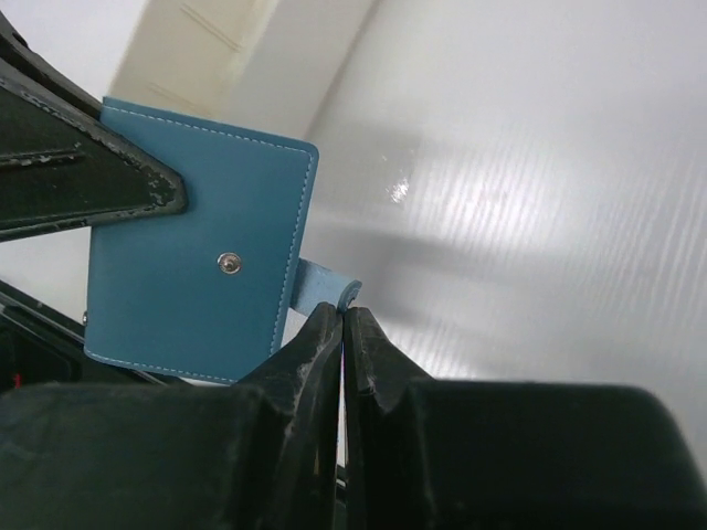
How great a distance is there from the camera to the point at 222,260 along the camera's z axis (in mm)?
161

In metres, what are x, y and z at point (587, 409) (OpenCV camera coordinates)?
(0.017, 0.011, 0.032)

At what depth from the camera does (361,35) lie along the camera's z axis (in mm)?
286

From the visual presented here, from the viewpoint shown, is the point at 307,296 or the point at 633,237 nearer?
the point at 307,296

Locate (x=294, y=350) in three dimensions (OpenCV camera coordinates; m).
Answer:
(-0.013, 0.020, 0.098)

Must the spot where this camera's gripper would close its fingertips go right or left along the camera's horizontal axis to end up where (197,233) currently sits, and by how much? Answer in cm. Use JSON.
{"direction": "left", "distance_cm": 5.5}

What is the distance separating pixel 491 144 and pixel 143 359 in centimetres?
21.3

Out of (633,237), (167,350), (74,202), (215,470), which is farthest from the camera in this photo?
(633,237)

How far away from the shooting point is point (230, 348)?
166mm

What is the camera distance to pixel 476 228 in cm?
25.5

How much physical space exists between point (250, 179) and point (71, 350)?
0.317 metres

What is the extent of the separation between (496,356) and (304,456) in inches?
8.63

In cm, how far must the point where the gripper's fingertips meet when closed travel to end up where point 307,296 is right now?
2.1

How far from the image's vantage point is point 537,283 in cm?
24.2

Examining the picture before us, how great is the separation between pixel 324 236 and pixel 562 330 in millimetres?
154

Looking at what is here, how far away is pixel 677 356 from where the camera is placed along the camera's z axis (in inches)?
8.53

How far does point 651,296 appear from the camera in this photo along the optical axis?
0.222 metres

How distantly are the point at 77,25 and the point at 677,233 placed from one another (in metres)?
0.480

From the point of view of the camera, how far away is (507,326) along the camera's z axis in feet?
0.809

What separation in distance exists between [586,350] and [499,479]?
23.6cm

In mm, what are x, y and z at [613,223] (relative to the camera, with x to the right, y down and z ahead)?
(139, -22, 229)

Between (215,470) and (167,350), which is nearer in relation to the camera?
(215,470)

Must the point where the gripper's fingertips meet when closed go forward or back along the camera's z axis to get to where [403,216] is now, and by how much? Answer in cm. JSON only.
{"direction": "forward", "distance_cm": 12.2}

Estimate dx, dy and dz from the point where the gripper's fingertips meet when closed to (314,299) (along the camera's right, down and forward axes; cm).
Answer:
(-1.2, -0.5, 1.2)

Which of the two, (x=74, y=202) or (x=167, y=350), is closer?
(x=74, y=202)

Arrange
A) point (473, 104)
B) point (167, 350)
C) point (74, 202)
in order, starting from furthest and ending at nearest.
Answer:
1. point (473, 104)
2. point (167, 350)
3. point (74, 202)

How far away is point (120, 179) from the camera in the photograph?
0.146 metres
